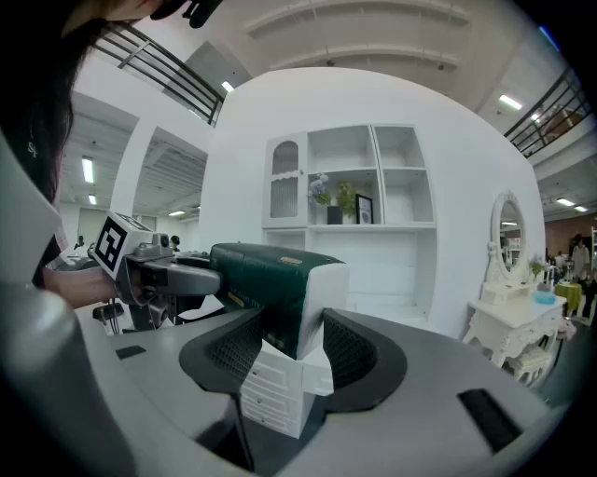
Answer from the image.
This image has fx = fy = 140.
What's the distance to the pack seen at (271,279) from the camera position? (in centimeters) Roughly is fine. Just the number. 10
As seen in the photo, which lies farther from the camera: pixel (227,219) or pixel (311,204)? pixel (227,219)
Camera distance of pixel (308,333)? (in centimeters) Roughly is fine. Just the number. 9
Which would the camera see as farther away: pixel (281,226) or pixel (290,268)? pixel (281,226)
